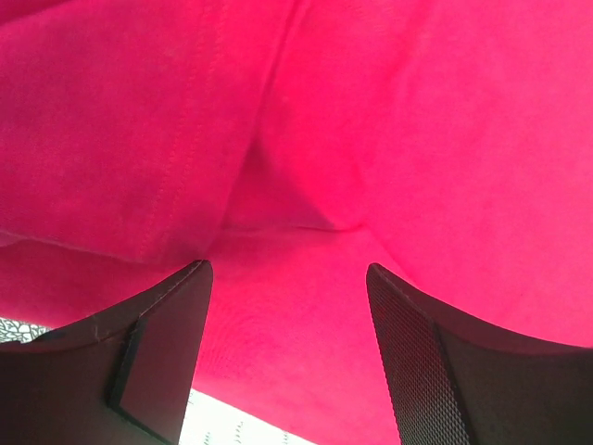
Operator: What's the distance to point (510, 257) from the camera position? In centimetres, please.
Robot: 23.0 centimetres
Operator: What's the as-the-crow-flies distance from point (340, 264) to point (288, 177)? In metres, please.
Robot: 0.058 metres
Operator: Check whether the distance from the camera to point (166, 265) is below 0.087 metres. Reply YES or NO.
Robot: NO
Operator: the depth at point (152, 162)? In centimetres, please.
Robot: 12.6 centimetres
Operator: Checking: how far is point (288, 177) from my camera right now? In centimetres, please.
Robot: 14.9 centimetres
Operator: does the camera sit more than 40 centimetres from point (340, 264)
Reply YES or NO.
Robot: NO
